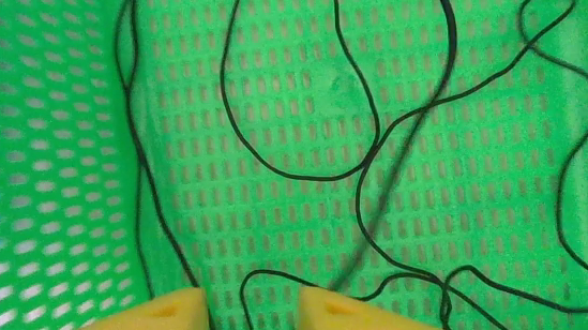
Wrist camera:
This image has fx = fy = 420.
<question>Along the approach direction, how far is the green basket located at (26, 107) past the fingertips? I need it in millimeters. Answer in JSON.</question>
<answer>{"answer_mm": 61}</answer>
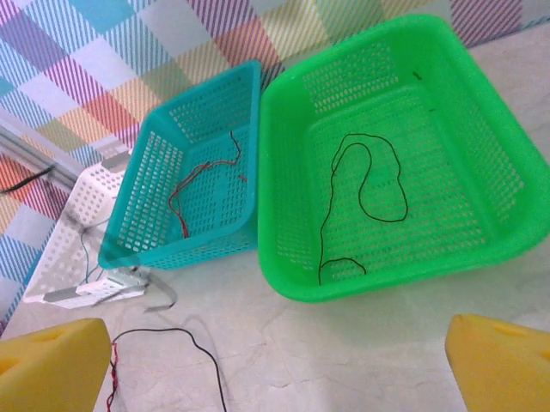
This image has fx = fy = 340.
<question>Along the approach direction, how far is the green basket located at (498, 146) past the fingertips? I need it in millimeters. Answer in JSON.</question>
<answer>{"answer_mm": 237}</answer>
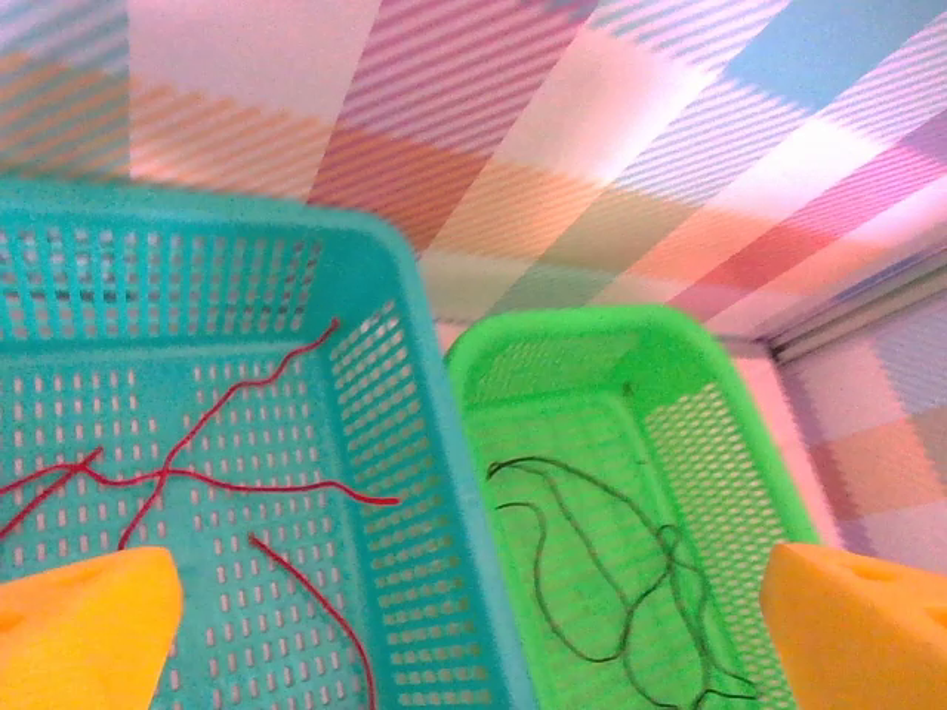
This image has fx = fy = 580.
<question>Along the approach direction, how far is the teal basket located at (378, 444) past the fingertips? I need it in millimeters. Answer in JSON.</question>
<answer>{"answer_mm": 219}</answer>
